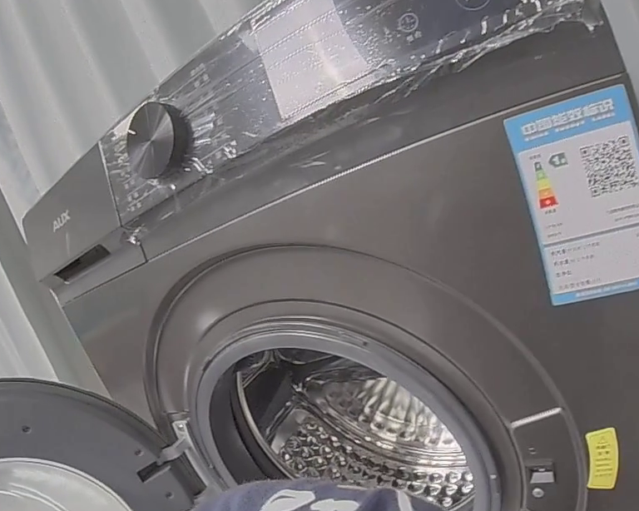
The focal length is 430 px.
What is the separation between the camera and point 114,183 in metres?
0.369

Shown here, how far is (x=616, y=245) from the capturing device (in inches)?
8.75

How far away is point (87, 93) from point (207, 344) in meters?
0.936

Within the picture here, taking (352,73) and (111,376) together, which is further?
(111,376)

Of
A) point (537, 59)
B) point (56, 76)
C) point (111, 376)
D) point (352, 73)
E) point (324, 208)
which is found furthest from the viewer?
point (56, 76)

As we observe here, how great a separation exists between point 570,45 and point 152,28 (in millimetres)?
934

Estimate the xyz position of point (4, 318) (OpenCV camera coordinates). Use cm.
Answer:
(-110.3, 18.4, 126.9)

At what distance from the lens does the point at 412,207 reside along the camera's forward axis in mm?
269

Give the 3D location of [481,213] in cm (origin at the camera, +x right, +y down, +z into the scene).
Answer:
(9.5, -2.6, 25.2)

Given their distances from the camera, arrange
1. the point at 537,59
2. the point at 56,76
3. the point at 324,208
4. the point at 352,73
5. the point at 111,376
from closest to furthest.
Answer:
the point at 537,59, the point at 352,73, the point at 324,208, the point at 111,376, the point at 56,76

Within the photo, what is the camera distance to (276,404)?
2.271 ft

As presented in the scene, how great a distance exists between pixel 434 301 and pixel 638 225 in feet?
0.437

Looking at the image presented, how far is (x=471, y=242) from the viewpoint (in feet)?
0.852

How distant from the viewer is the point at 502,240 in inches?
9.86

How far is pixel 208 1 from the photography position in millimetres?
850

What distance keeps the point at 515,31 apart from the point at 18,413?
0.531 metres

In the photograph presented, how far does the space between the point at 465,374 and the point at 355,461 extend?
0.404 metres

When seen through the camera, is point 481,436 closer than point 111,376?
Yes

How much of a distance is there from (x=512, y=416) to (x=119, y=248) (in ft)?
1.222

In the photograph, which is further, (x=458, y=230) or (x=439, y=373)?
(x=439, y=373)

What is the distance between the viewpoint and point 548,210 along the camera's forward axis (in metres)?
0.234

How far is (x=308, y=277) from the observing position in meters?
0.328

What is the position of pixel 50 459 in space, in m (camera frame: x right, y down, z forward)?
(-0.296, 0.217, 0.382)
